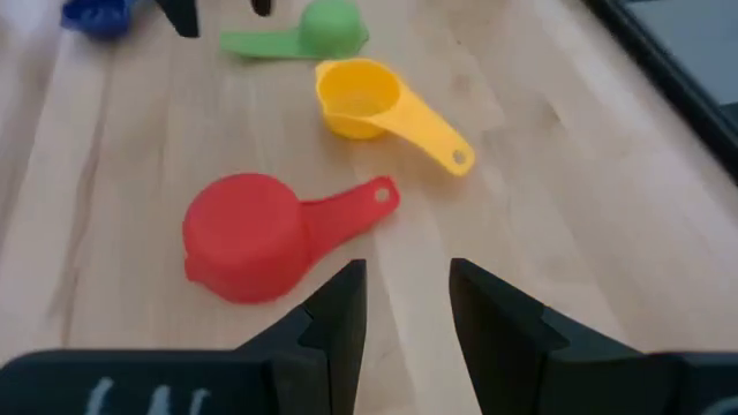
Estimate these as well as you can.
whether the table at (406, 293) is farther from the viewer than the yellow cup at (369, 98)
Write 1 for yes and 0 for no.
0

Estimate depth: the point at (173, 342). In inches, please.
8.4 in.

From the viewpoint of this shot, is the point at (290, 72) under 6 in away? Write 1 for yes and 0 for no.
0

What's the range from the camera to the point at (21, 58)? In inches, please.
12.7 in.

